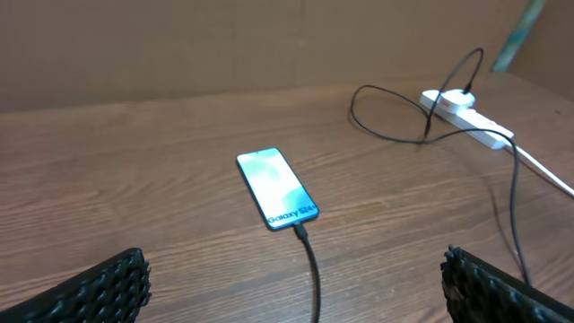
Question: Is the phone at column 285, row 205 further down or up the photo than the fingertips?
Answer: up

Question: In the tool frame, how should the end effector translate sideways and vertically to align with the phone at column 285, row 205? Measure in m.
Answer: left 0.003 metres; down 0.160 metres

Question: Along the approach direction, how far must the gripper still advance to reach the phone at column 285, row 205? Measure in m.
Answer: 0.267 metres

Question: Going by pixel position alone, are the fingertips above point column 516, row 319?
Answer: yes

